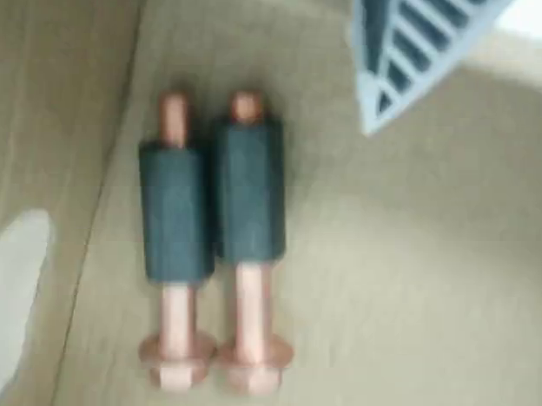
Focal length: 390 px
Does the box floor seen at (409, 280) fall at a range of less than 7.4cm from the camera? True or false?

false

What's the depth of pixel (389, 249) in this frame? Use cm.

14.2

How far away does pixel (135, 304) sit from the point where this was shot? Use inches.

5.8

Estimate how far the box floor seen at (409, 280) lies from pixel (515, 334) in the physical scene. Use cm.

4.3

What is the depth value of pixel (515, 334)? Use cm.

14.0

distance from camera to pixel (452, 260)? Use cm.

14.1

